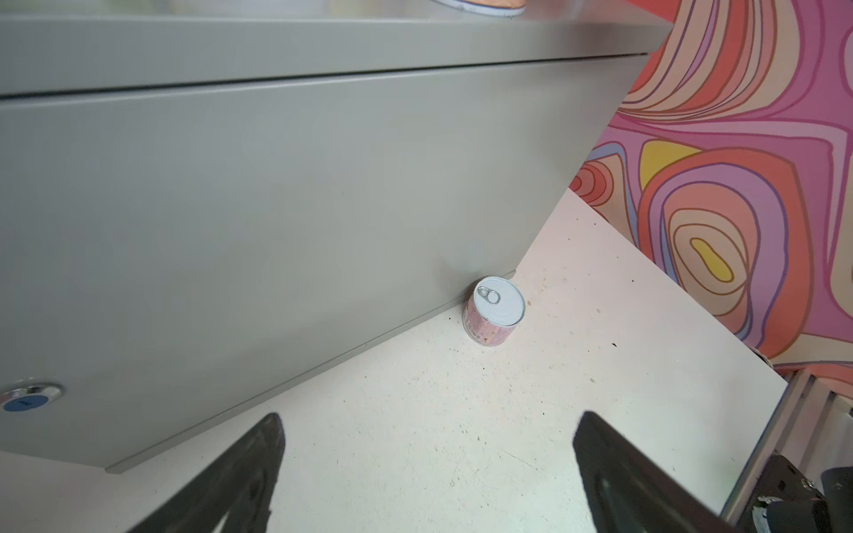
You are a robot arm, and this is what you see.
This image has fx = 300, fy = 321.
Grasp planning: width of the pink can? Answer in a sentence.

The true width of the pink can is 0.07 metres.

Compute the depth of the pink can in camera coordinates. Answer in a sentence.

Measured from the camera, the pink can is 0.40 metres away.

